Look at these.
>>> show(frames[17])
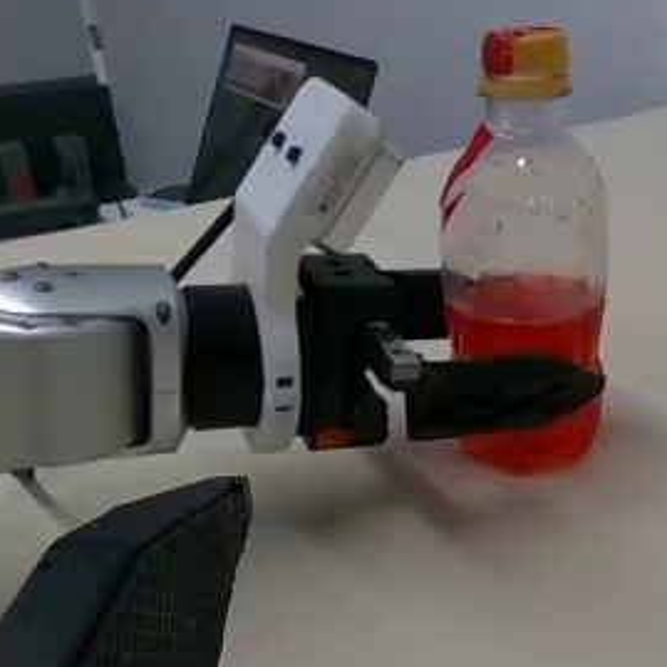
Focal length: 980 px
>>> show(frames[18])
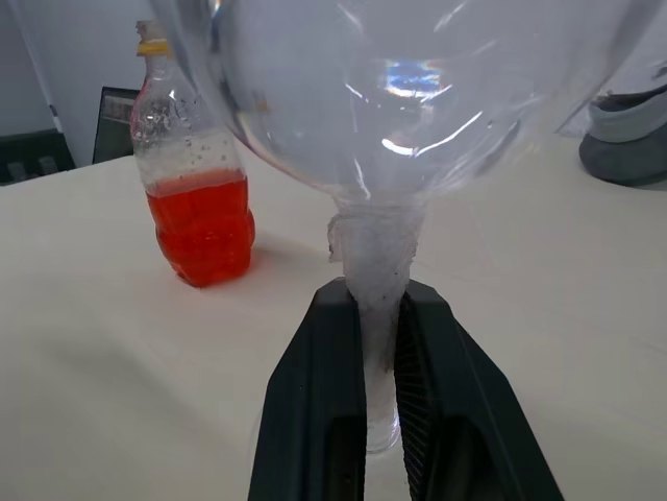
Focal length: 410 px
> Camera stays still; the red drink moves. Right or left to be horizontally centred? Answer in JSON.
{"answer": "right"}
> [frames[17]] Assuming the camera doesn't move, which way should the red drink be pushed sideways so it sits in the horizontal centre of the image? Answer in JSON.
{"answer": "left"}
